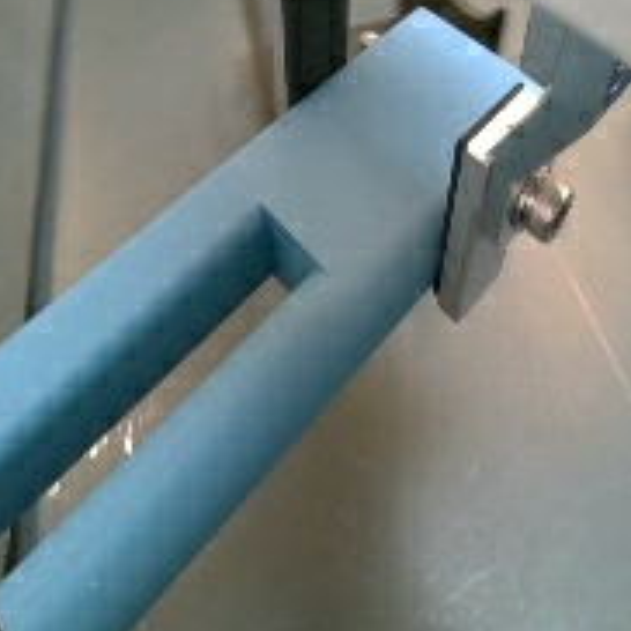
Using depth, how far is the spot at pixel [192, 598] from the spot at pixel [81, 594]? 100 millimetres
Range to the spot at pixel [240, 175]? 142 millimetres
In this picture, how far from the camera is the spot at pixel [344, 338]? 125 millimetres
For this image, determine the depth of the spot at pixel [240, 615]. 191 millimetres
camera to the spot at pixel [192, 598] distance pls 195 millimetres
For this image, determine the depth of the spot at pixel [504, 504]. 205 millimetres
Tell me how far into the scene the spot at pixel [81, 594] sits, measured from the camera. 102 millimetres
